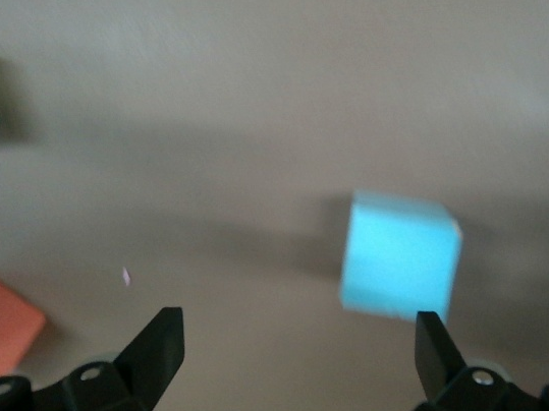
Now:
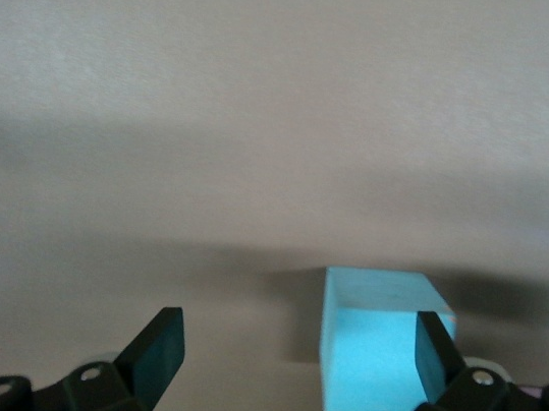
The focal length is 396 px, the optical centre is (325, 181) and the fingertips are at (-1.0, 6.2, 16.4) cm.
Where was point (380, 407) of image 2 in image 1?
[390, 301]
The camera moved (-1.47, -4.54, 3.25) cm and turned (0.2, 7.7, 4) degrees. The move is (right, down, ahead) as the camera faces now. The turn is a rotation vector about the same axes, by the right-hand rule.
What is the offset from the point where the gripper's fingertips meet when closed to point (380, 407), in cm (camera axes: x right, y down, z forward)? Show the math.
Match in image 1: (390, 301)
Lens distortion: small
Without the rotation = (390, 301) rotated by (-0.2, -7.7, -4) degrees = (344, 298)
Shift in y = 298 − 407 = -109 px
Pixels from centre = 298 − 181 = 117 px
Depth = (focal length × move down − pixels from centre × move ahead) ÷ shift = (396 × (-4.54) − 117 × 3.25) ÷ (-109) = (-1797.84 − 380.25) ÷ (-109) = -2178.09 ÷ (-109) = 20.0 cm
Right of the camera ≈ 2.8 cm
Down from the camera ≈ 11.6 cm
Offset = (right, down, depth) − fingertips = (2.8, 11.6, 20.0) − (-1.0, 6.2, 16.4) = (3.8, 5.4, 3.6) cm
Between the fingers? no
